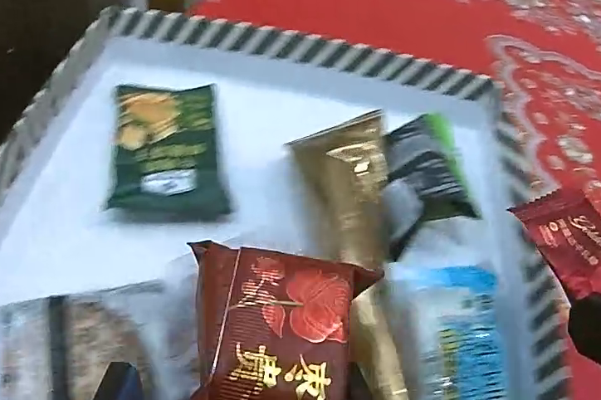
> Judging by the image, how wide do you think the green packet at [166, 145] is? Reply in plain English.
In reality, the green packet at [166, 145] is 0.048 m wide.
> i need the depth for the green packet at [166, 145]
Reply in plain English.
Seen from the camera, the green packet at [166, 145] lies at a depth of 0.230 m.
